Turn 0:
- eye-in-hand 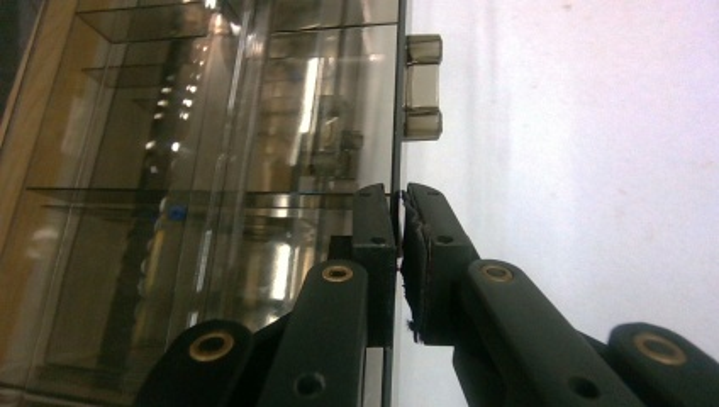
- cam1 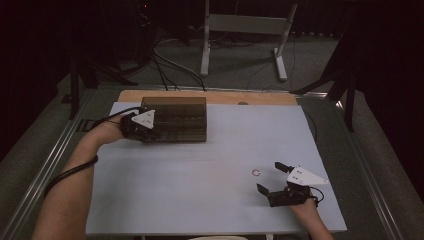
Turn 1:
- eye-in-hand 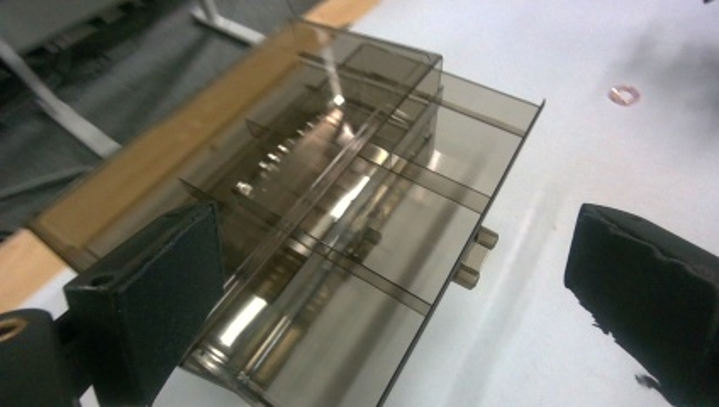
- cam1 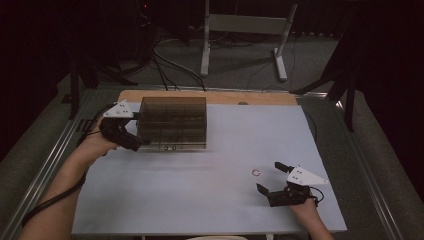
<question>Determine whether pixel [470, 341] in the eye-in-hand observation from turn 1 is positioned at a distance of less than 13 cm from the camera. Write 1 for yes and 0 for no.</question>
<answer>0</answer>
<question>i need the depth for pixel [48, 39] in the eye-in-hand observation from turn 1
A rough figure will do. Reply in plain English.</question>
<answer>The estimated depth of pixel [48, 39] in the eye-in-hand observation from turn 1 from the camera is 132 cm.</answer>
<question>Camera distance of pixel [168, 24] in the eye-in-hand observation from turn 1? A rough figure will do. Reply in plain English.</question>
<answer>Pixel [168, 24] in the eye-in-hand observation from turn 1 lies at roughly 179 cm from the camera.</answer>
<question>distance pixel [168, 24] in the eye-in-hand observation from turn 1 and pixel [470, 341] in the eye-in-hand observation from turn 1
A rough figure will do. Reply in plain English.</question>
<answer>Between pixel [168, 24] in the eye-in-hand observation from turn 1 and pixel [470, 341] in the eye-in-hand observation from turn 1, the distance is 209 cm.</answer>
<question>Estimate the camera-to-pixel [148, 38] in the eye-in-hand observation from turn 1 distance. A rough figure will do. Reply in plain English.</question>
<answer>The depth of pixel [148, 38] in the eye-in-hand observation from turn 1 is 173 cm.</answer>
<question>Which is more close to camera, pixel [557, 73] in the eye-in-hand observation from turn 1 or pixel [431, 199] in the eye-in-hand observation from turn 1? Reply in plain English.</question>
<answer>Of pixel [557, 73] in the eye-in-hand observation from turn 1 and pixel [431, 199] in the eye-in-hand observation from turn 1, the lower depth value goes to pixel [431, 199] in the eye-in-hand observation from turn 1.</answer>
